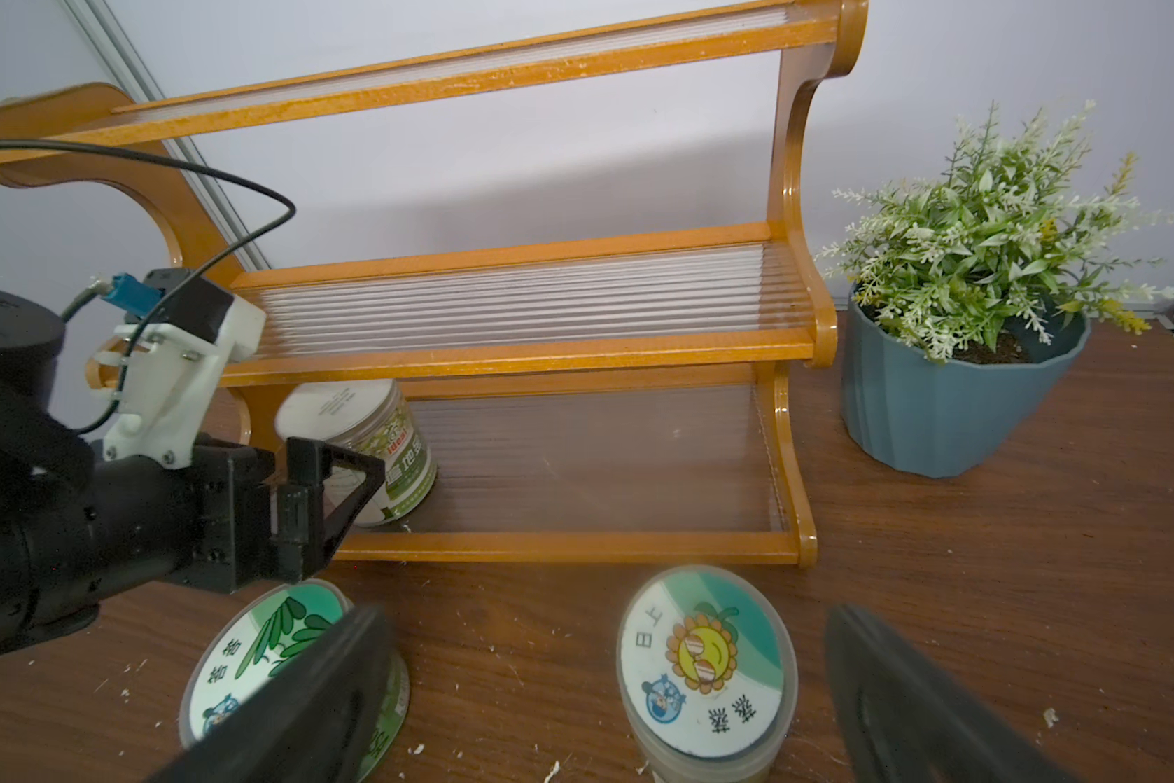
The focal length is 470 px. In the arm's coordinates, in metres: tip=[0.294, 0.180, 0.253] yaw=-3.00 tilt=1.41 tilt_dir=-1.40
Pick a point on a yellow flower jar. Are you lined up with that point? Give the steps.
Yellow flower jar: at (707, 662)
Going straight down, the gripper lands: below the image
Error right in the image ≈ 0.032 m
Error up in the image ≈ 0.058 m
Image right, in the arm's axes = (cos(yaw), sin(yaw)) = (cos(-3.00), sin(-3.00)) = (-0.990, -0.141)
Image up, in the arm's axes = (-sin(yaw), cos(yaw)) = (0.141, -0.990)
Move = error right × image right + error up × image up = 0.032 × (-0.990, -0.141) + 0.058 × (0.141, -0.990) = (-0.024, -0.062) m
Target = tip + move = (0.294, 0.180) + (-0.024, -0.062) = (0.270, 0.118) m
Distance to move = √((-0.024)² + (-0.062)²) = 0.066 m
Lined up (within 0.02 m)? 0.066 ≥ 0.02, so no
